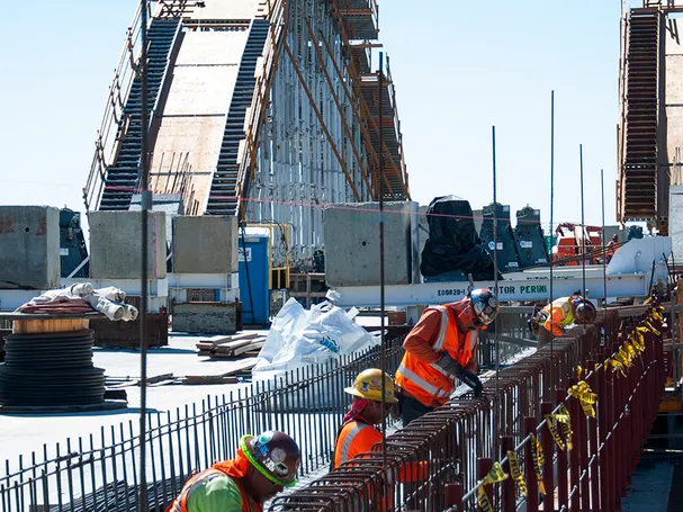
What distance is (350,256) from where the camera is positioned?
25.7 meters

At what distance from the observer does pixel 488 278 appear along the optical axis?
26.6 metres

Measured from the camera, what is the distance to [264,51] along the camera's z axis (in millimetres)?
44868

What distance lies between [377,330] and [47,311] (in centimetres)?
1080

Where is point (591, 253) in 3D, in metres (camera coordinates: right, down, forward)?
(5.66, -0.05, 31.82)

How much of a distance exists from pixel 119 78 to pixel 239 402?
1227 inches

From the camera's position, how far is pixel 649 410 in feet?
63.0

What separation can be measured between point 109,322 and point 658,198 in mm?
19390

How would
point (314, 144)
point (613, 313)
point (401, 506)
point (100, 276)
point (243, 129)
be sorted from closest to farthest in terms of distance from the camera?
point (401, 506) → point (613, 313) → point (100, 276) → point (243, 129) → point (314, 144)

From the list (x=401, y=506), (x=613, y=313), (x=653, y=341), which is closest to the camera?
(x=401, y=506)

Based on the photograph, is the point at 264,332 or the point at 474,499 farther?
the point at 264,332

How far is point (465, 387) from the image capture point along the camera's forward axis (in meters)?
18.8

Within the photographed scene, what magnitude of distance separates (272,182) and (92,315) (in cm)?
2856

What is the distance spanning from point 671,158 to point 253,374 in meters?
22.7

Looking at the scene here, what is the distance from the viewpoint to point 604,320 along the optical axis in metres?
16.0

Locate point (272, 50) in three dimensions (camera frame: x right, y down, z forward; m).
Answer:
(-2.15, -6.47, 44.79)

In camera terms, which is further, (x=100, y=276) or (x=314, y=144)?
(x=314, y=144)

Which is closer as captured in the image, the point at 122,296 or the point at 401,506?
the point at 401,506

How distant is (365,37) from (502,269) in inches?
1296

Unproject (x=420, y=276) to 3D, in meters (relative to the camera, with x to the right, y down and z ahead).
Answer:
(1.46, 0.37, 26.13)

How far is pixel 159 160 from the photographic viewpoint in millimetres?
40928

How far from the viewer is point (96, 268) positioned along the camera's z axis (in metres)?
28.9

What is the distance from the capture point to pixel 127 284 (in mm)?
28669
